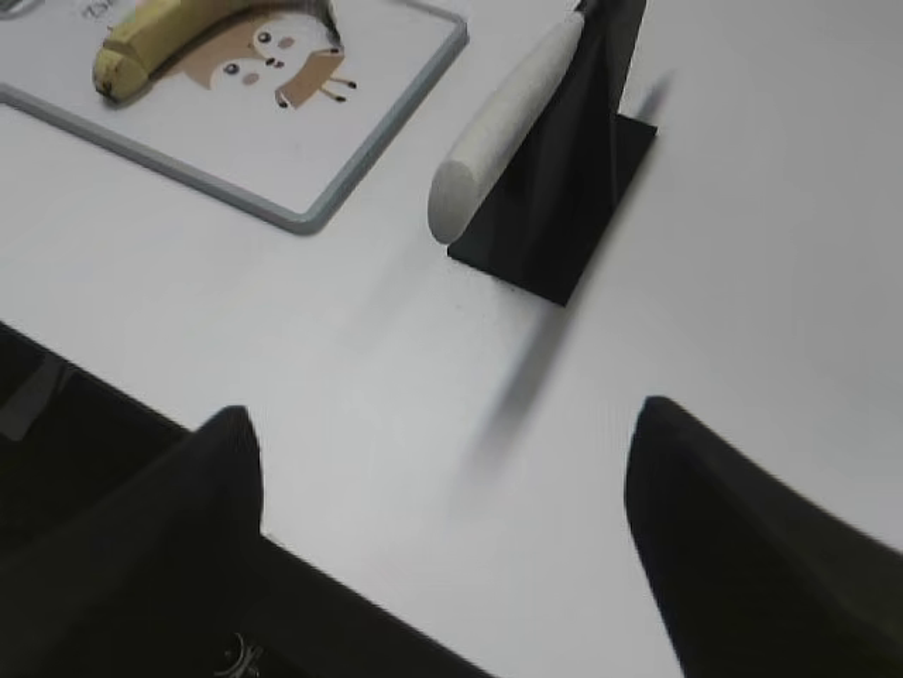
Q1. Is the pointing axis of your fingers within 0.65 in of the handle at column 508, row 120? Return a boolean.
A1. False

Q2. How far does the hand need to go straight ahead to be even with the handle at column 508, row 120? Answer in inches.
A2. 6.7 in.

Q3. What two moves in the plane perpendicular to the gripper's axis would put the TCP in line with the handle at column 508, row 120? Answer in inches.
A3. Right 1.0 in / up 1.2 in.

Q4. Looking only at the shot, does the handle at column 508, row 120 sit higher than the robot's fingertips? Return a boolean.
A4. True.

